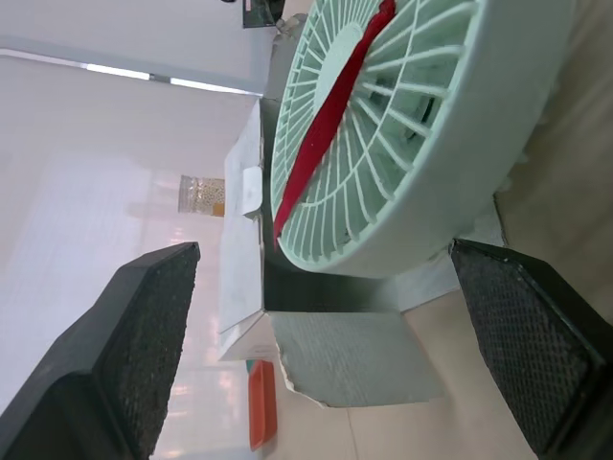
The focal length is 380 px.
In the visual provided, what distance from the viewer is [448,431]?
0.573ft

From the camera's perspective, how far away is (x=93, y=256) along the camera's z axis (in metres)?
0.74

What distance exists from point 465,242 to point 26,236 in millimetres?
855

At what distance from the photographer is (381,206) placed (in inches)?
3.66

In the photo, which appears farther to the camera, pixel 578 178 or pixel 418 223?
pixel 578 178

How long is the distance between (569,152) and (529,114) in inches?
2.53

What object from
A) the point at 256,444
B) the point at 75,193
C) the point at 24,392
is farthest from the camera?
the point at 75,193

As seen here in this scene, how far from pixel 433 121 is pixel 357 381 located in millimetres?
127

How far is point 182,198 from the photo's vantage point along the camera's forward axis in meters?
0.53

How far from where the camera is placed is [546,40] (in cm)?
7.2

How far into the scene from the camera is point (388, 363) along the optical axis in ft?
0.60

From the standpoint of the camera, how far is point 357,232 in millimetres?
102

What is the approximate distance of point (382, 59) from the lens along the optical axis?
111 mm

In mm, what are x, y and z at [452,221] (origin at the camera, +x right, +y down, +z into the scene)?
(34, -1, 90)

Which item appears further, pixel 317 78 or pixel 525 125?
pixel 317 78

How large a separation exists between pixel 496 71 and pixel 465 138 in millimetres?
13

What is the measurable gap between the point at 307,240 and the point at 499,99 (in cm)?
7.9

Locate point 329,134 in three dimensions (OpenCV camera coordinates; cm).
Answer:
(0.7, -3.3, 13.3)

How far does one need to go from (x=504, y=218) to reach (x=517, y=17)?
97mm

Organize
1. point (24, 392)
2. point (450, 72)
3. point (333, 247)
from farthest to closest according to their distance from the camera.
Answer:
point (333, 247) → point (450, 72) → point (24, 392)

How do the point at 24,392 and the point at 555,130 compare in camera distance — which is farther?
the point at 555,130

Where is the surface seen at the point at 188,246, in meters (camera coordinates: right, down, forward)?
(-0.030, 0.005, 0.094)

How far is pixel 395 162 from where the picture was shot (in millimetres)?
92
